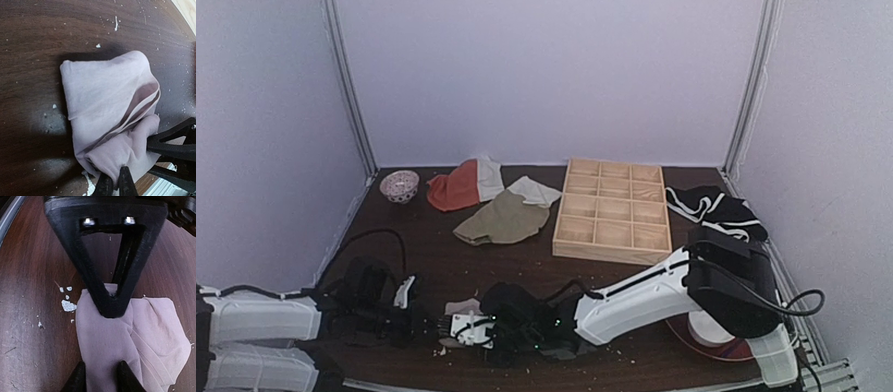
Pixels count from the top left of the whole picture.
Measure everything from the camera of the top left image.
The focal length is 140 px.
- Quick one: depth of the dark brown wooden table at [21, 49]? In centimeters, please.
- Approximately 7.0 cm
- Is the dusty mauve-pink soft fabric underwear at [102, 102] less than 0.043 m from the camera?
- No
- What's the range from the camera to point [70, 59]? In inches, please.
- Approximately 3.6 in
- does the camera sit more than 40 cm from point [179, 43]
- No
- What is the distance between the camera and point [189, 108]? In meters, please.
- Approximately 0.288 m
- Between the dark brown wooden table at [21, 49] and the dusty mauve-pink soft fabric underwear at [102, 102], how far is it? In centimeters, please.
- Approximately 6.4 cm
